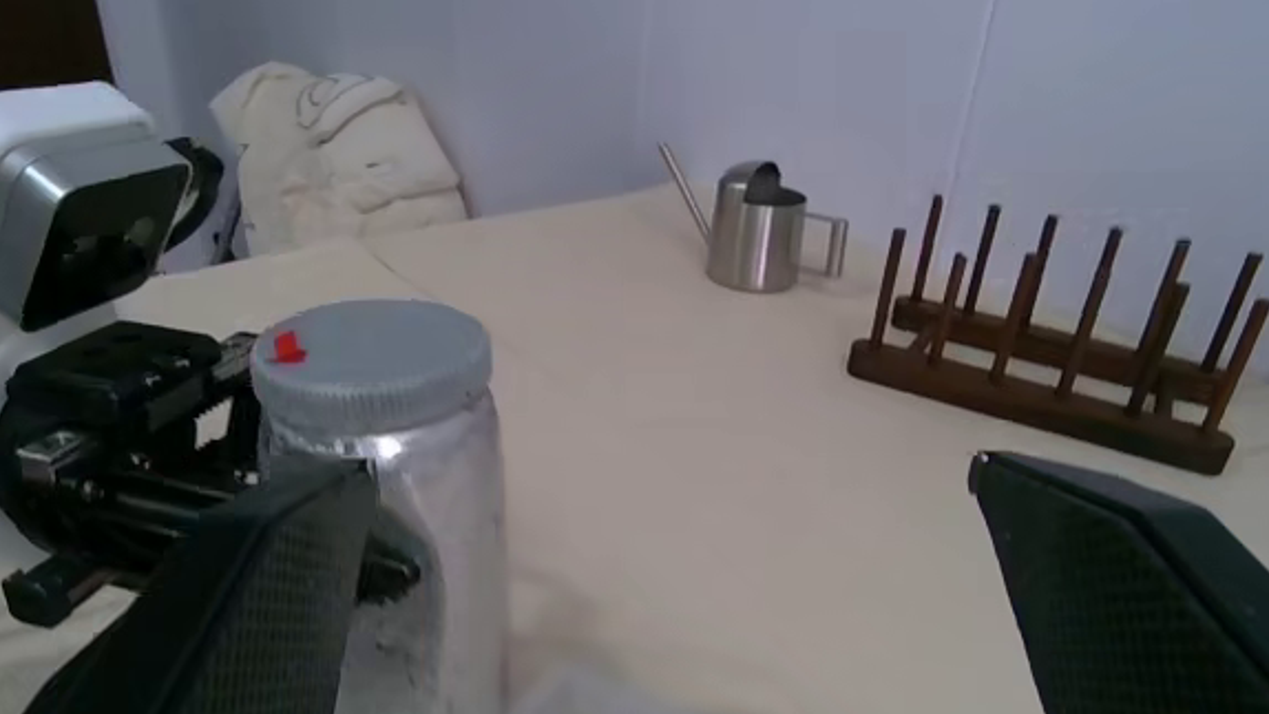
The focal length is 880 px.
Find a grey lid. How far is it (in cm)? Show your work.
Location: (390, 363)
Endpoints: (252, 375), (490, 358)
Size in the image = √((490 − 252)² + (375 − 358)²) = 239 px
Real size ≈ 4.9 cm
Distance from the camera = focal length × real size / size in the image = 880 × 4.9 / 239 = 18.0 cm
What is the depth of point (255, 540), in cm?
7.5
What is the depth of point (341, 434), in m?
0.179
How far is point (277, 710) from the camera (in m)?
0.075
